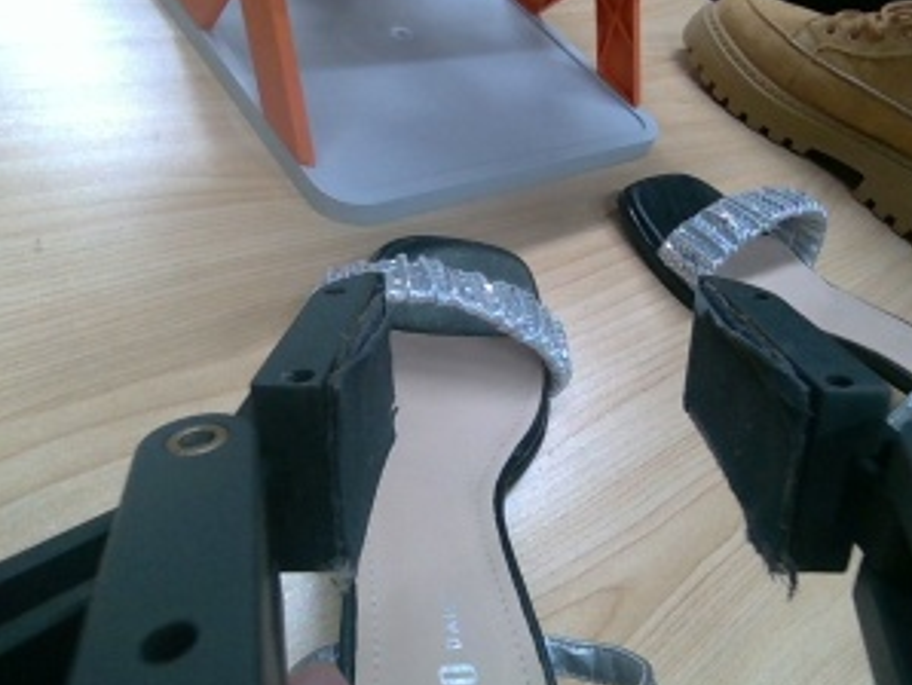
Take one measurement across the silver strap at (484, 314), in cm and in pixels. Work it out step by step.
Actual span ≈ 7.9 cm
Opposite edges: (372, 260), (567, 355)
Apparent span = √((567 - 372)² + (355 - 260)²) = 217 px
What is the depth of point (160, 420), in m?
0.21
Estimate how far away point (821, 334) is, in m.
0.09
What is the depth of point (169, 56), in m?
0.33
